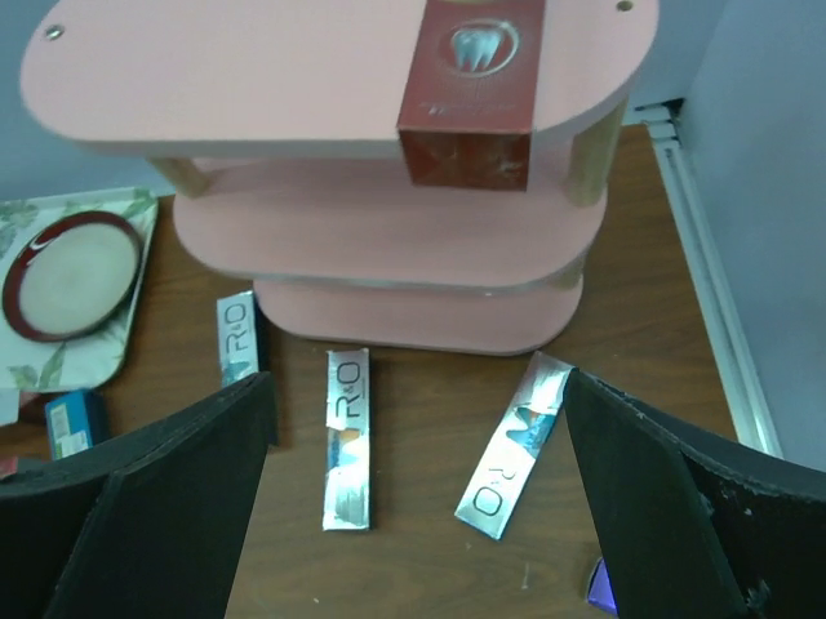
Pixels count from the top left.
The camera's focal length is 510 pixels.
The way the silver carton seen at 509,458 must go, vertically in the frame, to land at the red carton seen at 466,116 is up.
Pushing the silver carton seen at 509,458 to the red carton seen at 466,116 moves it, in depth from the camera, closer
